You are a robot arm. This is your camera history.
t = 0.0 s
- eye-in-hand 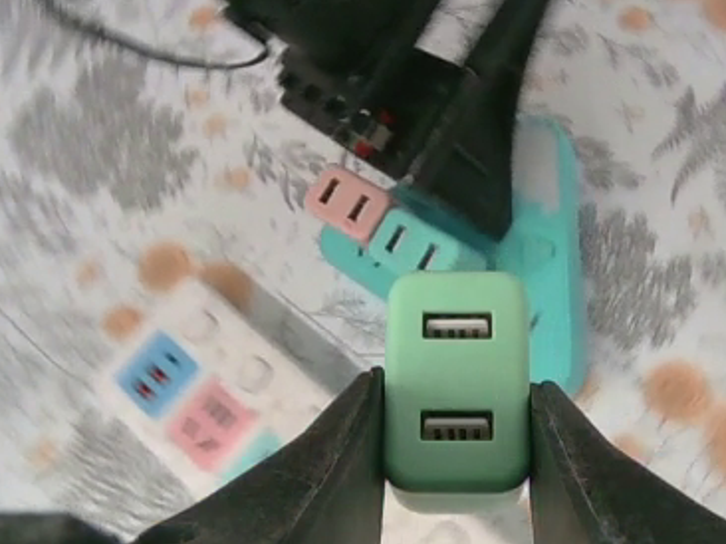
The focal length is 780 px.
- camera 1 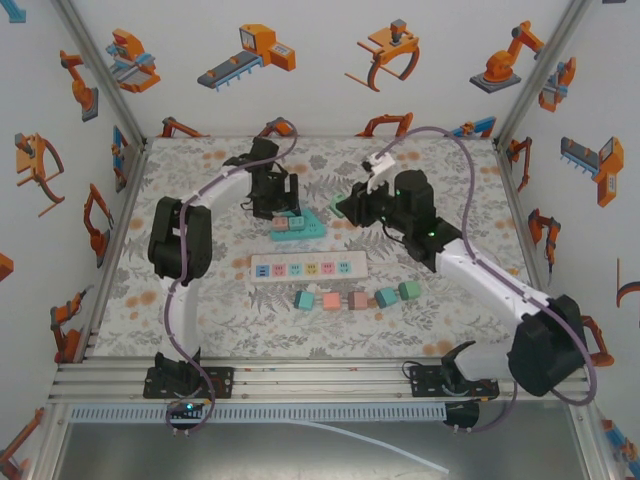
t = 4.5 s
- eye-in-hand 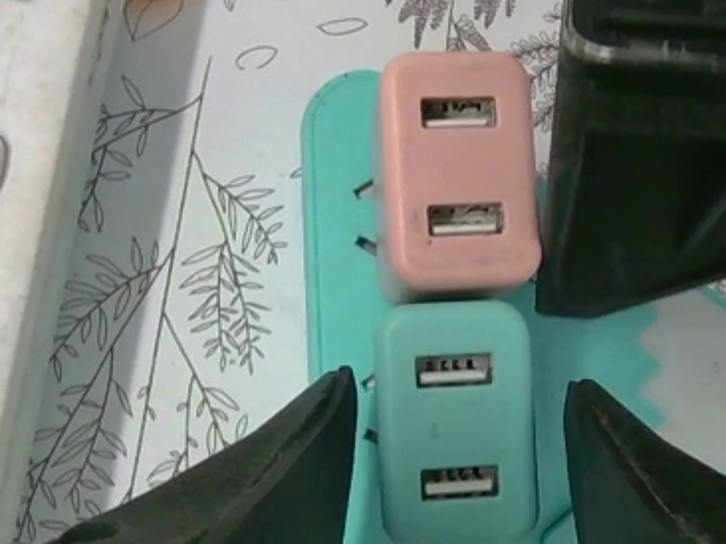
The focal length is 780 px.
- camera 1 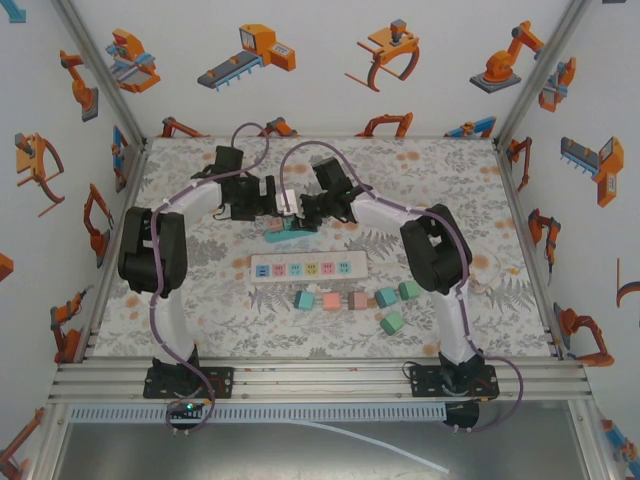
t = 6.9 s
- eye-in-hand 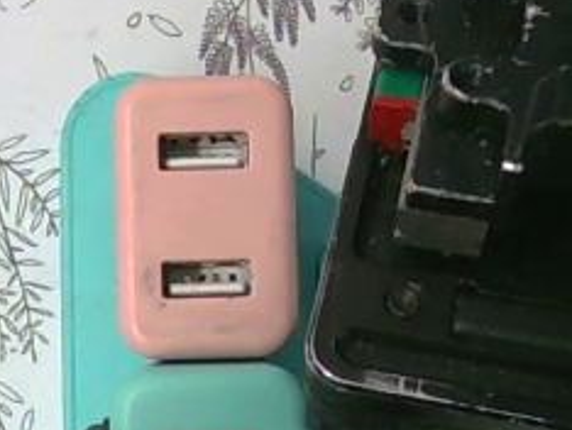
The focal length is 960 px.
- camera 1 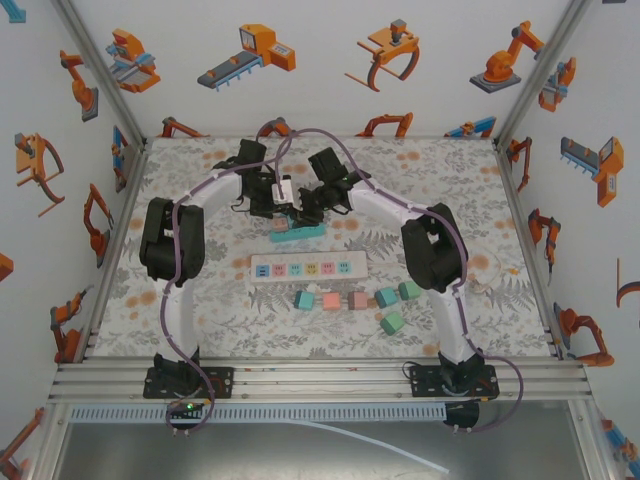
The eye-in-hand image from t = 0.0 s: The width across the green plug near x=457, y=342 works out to 2.4 cm.
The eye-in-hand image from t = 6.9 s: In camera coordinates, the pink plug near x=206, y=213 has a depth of 12.7 cm.
